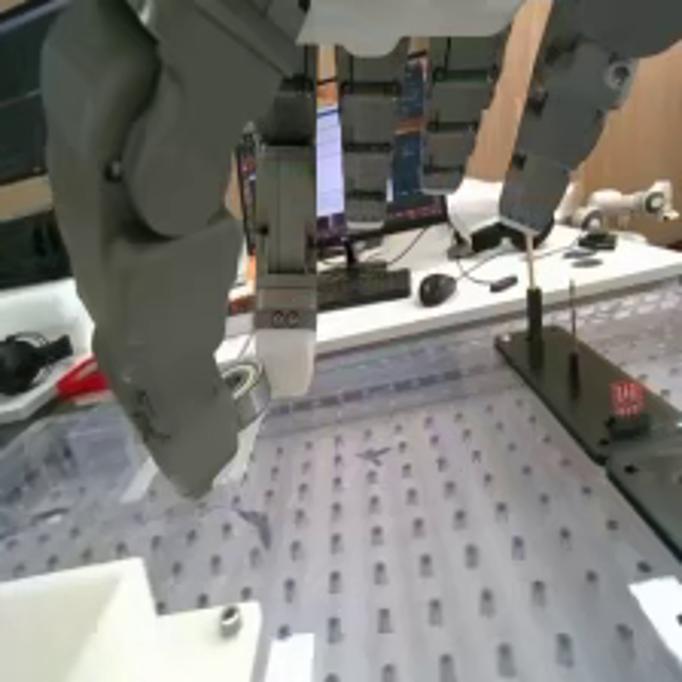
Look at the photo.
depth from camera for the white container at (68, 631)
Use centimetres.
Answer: Roughly 15.4 centimetres
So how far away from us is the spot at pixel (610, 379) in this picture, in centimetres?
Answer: Roughly 32.0 centimetres
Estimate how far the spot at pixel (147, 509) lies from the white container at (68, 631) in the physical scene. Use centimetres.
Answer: Roughly 16.0 centimetres
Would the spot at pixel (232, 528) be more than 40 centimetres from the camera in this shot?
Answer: No
